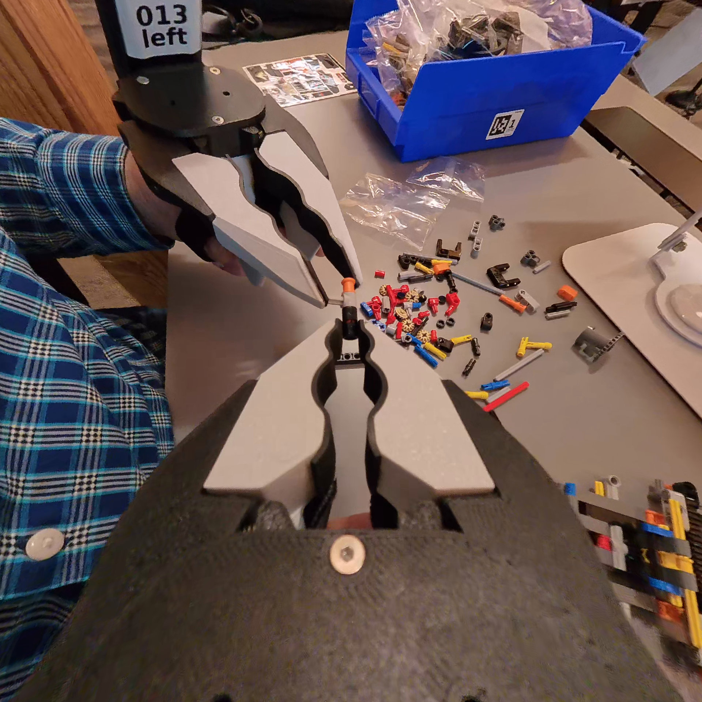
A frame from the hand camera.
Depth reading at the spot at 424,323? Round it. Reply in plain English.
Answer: The camera is 26 centimetres from the spot at 424,323.
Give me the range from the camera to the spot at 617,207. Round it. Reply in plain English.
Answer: I'd say 35 centimetres.
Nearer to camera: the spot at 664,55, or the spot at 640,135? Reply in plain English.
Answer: The spot at 640,135 is in front.
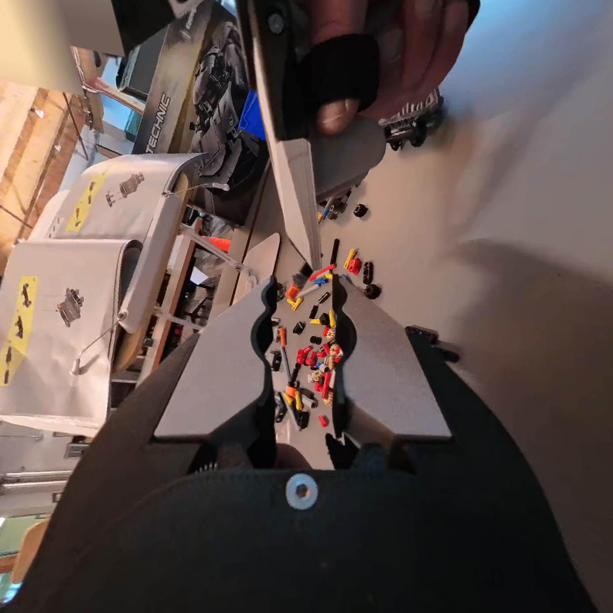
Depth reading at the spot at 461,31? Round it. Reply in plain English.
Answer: The camera is 13 centimetres from the spot at 461,31.
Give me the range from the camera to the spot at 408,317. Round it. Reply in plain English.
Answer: I'd say 20 centimetres.
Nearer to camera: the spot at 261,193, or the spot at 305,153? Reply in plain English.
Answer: The spot at 305,153 is in front.
